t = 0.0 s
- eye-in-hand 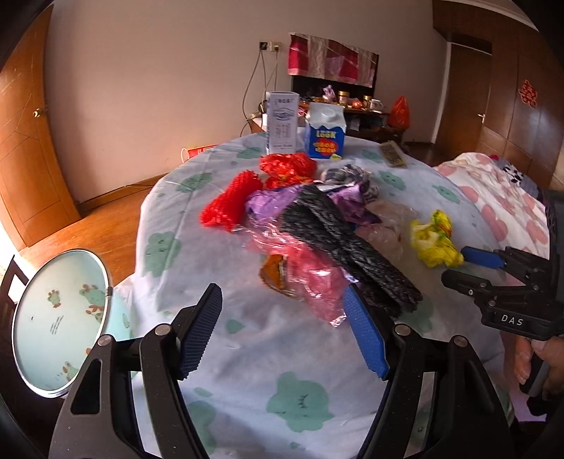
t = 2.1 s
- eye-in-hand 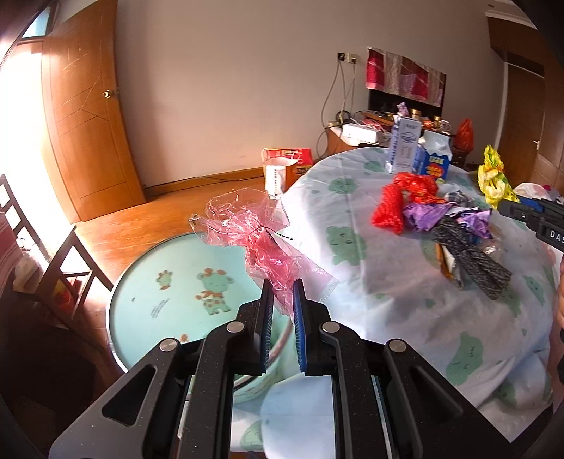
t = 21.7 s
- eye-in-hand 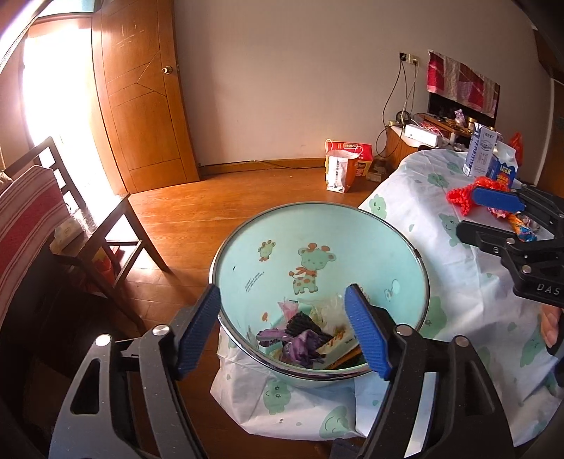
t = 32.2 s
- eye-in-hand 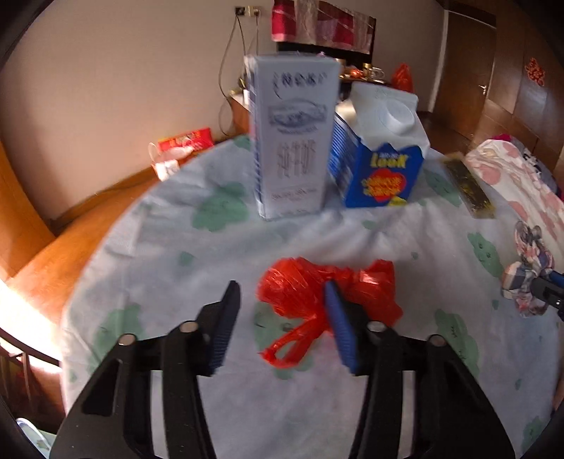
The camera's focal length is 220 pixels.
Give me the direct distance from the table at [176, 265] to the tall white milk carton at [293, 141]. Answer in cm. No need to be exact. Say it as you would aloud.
twelve centimetres
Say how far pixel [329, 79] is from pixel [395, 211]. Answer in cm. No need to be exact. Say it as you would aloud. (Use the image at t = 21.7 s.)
one hundred forty-seven centimetres
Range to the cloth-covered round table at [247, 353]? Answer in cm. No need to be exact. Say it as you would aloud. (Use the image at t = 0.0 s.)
thirteen centimetres
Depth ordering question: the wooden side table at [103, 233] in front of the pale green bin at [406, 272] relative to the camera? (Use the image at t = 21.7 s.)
no
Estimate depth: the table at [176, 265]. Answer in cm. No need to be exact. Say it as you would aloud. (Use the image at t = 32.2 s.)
fifteen centimetres
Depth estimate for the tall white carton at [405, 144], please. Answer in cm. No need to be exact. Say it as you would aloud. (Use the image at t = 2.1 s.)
thirty-eight centimetres
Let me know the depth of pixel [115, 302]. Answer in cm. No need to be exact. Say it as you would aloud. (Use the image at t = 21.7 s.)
sixty-two centimetres
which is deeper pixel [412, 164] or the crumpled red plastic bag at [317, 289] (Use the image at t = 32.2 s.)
pixel [412, 164]
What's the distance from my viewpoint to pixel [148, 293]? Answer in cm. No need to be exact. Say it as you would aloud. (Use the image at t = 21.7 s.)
eighty-eight centimetres
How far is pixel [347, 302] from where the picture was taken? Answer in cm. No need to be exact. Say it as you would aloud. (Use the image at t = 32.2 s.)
nine centimetres
